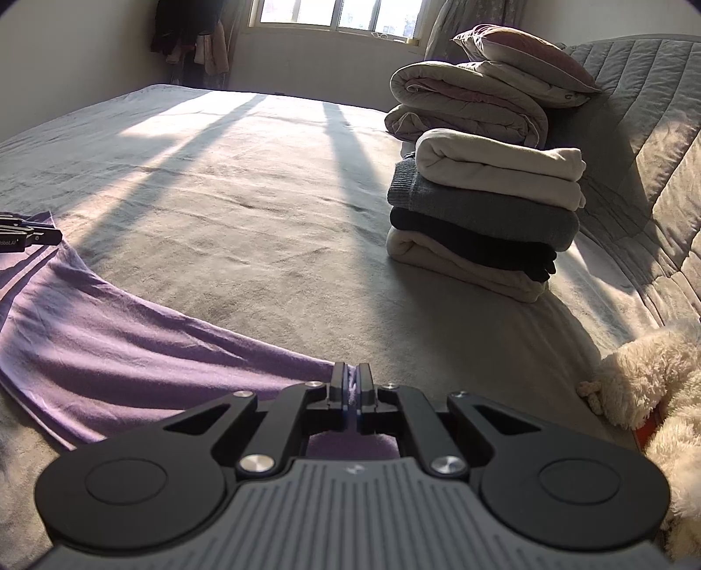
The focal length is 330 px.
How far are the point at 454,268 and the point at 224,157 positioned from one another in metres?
0.453

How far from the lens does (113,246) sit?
0.915 ft

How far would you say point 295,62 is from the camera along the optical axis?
6.800ft

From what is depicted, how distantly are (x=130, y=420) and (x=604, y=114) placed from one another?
3.702 ft

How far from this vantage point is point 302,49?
2.009 metres

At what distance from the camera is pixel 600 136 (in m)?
0.624

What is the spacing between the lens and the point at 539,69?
0.694 meters

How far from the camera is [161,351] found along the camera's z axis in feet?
0.650

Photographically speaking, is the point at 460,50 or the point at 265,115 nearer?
the point at 265,115

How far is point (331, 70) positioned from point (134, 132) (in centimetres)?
196.9

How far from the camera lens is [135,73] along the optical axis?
1.641 m

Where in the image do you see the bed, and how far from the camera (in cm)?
[246, 184], 44.7 cm

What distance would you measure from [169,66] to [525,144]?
2.791 meters

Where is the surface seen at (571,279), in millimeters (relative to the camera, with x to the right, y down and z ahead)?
(312, -16, 390)

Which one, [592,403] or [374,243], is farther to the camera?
[374,243]

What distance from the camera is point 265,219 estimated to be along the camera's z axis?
374 mm

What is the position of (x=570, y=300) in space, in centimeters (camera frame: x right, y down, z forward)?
(28.2, 1.2, 35.5)

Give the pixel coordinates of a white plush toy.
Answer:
(649,386)
